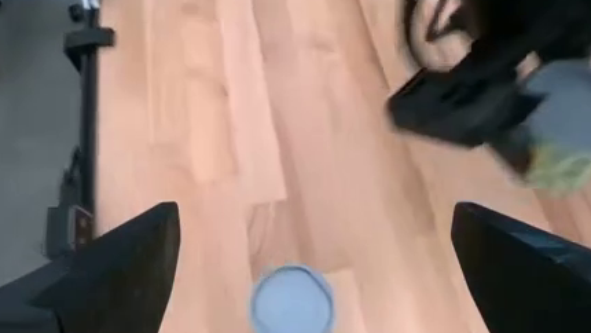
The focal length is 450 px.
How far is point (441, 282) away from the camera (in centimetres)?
42.6

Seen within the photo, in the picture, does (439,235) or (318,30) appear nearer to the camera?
(439,235)

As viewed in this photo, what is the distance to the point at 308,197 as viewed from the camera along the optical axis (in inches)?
18.01

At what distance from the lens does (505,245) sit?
90 millimetres

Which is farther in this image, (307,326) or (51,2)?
(51,2)

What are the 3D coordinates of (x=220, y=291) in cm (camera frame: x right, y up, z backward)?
(-7.0, -11.5, -41.7)

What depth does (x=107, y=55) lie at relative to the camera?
52.7 cm

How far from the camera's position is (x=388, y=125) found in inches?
19.48

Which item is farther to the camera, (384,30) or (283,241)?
(384,30)

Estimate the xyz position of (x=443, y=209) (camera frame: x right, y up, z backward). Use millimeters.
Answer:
(148, -43, -456)

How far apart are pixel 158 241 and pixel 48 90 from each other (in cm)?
167.1

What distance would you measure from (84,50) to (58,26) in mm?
1333

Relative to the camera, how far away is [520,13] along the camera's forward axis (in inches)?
8.77

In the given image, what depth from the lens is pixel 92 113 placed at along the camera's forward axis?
1.618 ft

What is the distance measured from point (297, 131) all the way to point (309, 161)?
0.039 metres

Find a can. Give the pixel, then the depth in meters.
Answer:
(573, 125), 0.257 meters

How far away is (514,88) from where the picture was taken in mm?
209

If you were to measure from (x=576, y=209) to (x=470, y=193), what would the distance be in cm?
10.6
